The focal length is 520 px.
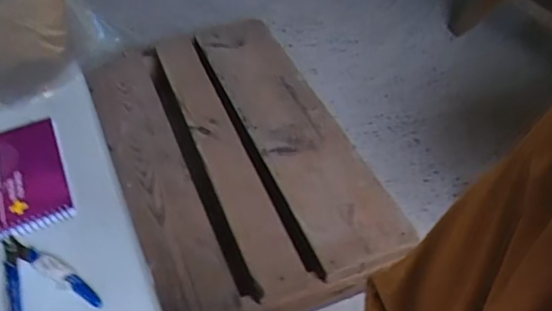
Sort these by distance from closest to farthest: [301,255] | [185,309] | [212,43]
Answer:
[185,309], [301,255], [212,43]

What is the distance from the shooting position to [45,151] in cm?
54.4

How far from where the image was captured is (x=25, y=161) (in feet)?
1.758

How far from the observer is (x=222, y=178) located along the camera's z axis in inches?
56.59

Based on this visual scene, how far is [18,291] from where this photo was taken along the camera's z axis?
43.4 cm

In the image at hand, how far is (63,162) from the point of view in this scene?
534 millimetres

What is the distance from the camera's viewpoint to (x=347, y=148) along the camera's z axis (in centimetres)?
155.6

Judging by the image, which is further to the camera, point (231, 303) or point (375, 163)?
point (375, 163)

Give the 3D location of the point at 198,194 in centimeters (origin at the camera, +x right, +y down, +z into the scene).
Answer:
(-20.4, 10.2, 137.2)

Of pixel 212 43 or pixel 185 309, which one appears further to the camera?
pixel 212 43

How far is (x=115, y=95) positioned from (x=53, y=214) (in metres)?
1.193

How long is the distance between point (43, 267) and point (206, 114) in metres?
1.111

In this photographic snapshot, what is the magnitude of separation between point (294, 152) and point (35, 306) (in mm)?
1070

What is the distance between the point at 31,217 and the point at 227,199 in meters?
0.904

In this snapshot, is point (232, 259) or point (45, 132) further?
point (232, 259)

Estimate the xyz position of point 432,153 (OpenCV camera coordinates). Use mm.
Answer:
(484, -4, 1667)

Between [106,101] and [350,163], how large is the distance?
75.8 cm

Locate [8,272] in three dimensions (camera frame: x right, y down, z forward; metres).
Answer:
(-0.238, 0.104, 0.449)

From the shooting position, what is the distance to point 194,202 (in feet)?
4.408

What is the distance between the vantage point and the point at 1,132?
0.579m

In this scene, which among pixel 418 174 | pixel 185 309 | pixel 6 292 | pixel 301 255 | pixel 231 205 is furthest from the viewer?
pixel 418 174

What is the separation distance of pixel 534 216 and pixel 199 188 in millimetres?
1194

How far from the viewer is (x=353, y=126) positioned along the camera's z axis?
175.0 centimetres
